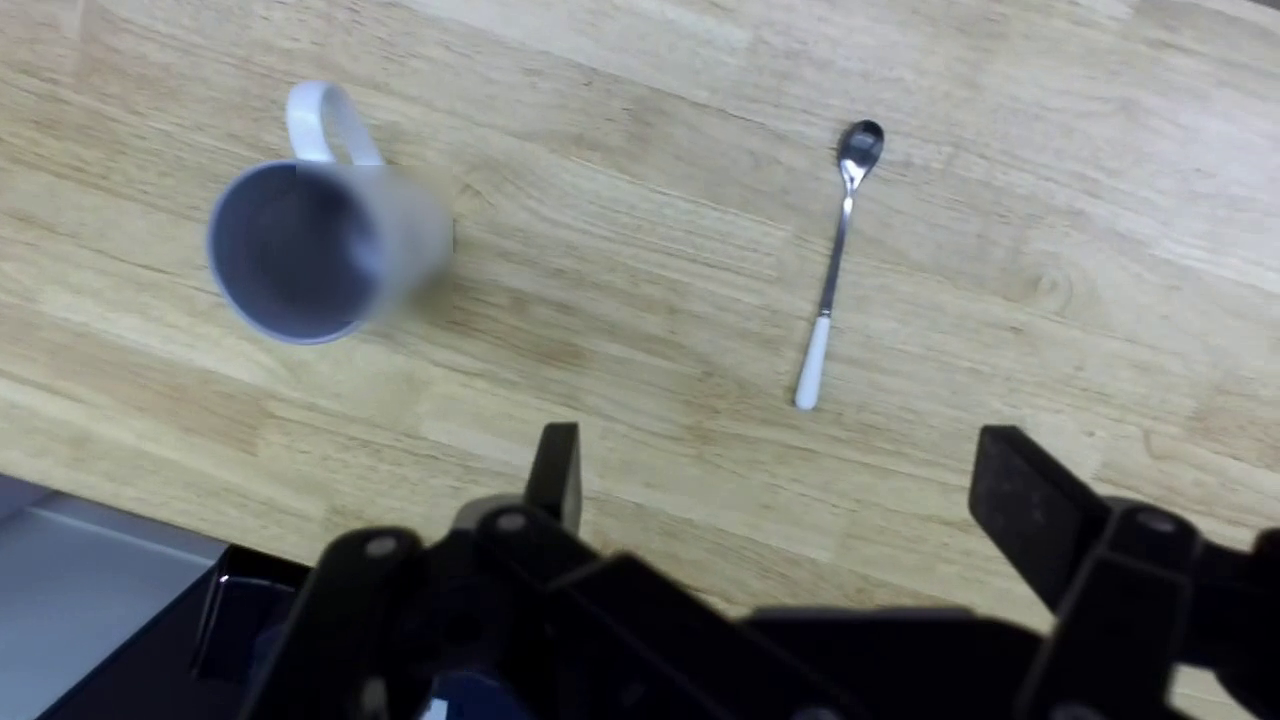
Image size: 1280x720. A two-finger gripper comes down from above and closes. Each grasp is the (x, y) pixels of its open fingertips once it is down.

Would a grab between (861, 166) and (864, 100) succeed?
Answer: No

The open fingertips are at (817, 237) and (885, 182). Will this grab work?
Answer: No

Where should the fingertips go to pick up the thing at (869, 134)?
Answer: [[824, 141], [894, 161]]

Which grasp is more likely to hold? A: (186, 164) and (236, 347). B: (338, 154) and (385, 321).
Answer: B

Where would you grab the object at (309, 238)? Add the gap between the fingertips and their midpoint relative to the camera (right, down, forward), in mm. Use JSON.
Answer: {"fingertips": [[335, 155], [387, 320]], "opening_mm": 90, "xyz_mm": [-151, -66, 395]}

